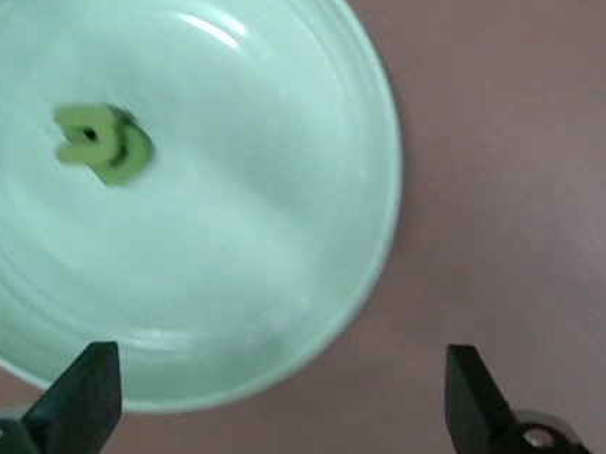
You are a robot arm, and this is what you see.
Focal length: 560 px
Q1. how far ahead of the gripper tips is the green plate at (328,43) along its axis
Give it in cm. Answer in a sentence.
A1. In the gripper's forward direction, the gap from the tips to the green plate at (328,43) measures 5.6 cm.

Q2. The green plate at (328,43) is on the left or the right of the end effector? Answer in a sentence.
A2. With the gripper as reference, the green plate at (328,43) sits to the right.

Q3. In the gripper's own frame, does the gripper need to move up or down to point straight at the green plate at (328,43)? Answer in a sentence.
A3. In the end effector's frame, pointing straight at the green plate at (328,43) requires the gripper to move up.

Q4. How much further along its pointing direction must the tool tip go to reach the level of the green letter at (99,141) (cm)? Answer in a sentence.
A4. Along the gripper's pointing direction, the green letter at (99,141) lies ahead of the fingertips by 5.2 cm.

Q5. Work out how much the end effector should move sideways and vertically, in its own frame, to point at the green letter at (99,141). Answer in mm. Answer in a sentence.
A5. The in-plane displacement from the gripper axis to the green letter at (99,141) amounts to 72 mm left and 67 mm up.

